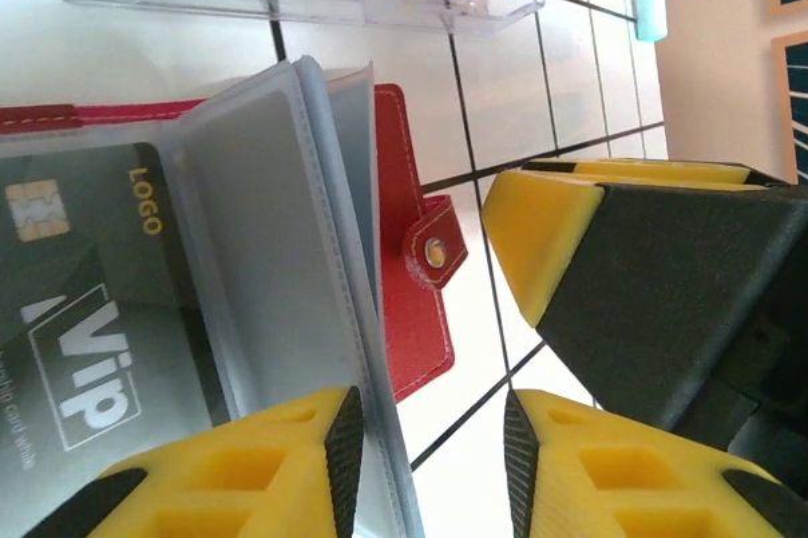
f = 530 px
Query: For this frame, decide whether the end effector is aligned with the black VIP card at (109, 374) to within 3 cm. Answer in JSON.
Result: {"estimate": false}
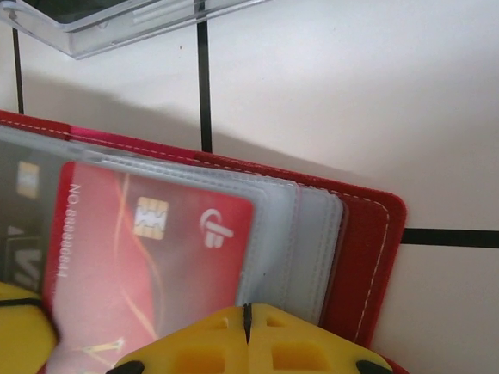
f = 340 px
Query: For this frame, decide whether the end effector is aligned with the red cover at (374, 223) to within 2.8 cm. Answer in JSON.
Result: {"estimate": false}
